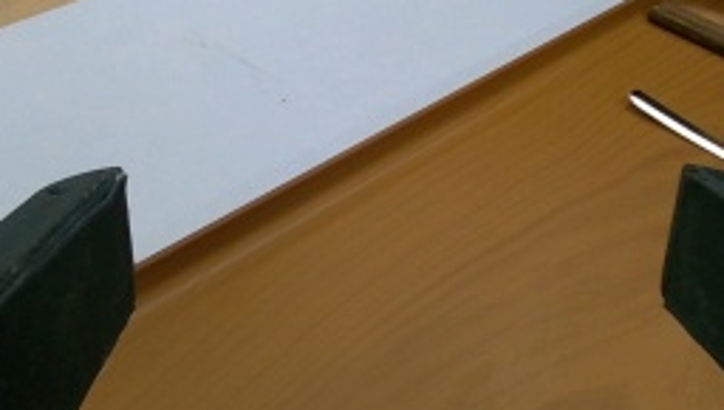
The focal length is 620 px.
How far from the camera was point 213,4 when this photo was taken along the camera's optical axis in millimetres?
351

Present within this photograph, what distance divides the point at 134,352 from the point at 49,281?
0.14 metres

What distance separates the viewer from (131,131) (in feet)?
0.90

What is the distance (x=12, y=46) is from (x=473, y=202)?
0.27m

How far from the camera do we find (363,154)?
246mm

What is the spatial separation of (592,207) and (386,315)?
9.0 cm

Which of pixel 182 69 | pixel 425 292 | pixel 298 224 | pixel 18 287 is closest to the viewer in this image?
pixel 18 287

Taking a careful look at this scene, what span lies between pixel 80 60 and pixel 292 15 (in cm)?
11.7

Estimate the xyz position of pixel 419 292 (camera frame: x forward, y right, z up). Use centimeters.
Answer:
(21.1, 1.9, -2.9)

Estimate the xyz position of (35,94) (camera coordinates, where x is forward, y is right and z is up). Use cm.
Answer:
(29.6, -16.4, 5.5)

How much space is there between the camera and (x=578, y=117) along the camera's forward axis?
0.27 meters

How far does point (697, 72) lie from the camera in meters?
0.29

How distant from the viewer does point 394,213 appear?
23.5 centimetres

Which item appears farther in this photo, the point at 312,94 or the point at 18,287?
the point at 312,94

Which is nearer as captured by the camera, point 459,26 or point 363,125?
point 363,125

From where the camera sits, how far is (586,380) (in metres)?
0.19

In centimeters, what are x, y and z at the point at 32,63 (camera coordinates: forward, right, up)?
(31.3, -17.6, 7.5)

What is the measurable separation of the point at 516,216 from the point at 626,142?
0.07m

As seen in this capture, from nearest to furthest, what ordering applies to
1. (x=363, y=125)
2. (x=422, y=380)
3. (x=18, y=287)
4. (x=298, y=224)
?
(x=18, y=287) < (x=422, y=380) < (x=298, y=224) < (x=363, y=125)

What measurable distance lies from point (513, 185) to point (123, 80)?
0.20m

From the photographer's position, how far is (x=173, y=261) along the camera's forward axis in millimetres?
214

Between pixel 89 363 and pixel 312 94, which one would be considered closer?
pixel 89 363

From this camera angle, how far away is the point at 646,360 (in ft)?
0.63
